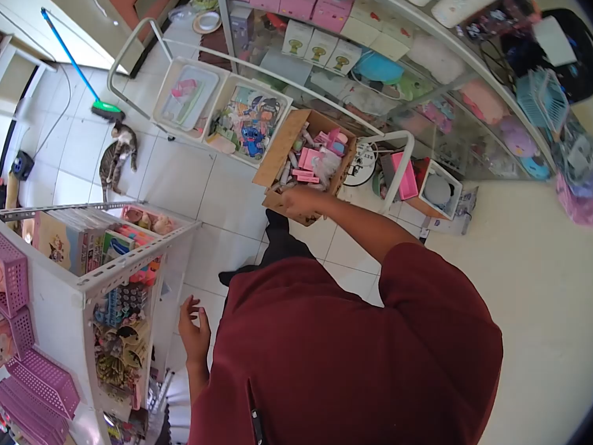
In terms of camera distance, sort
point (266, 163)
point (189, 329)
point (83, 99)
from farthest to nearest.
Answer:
1. point (83, 99)
2. point (266, 163)
3. point (189, 329)

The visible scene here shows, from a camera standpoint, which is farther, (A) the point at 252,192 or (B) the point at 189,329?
(A) the point at 252,192

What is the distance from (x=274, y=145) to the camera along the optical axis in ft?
2.61

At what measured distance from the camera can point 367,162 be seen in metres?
1.32

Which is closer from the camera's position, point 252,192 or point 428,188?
point 428,188

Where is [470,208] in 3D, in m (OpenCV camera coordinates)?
(0.985, -0.065, 1.105)

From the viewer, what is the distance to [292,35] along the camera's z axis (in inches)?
23.63

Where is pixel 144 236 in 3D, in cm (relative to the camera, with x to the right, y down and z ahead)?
(-47.9, 4.8, 66.2)

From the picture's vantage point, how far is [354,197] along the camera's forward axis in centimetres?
137.8

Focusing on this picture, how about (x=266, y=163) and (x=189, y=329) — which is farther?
(x=266, y=163)

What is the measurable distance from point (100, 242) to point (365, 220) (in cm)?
70.9

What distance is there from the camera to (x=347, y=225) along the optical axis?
1.633 ft

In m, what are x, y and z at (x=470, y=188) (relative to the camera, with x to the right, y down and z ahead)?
(1.087, -0.197, 1.210)

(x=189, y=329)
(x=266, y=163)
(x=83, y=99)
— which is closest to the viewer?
(x=189, y=329)

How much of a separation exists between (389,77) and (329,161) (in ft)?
1.26

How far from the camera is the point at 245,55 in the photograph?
32.64 inches

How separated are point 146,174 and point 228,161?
1.663 ft

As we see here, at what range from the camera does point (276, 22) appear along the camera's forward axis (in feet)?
1.88

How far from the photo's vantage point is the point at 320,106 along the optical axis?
3.750ft

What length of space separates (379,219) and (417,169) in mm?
990

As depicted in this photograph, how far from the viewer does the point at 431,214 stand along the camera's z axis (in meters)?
1.48

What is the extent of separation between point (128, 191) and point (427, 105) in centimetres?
161.1

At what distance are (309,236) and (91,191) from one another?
4.671 ft
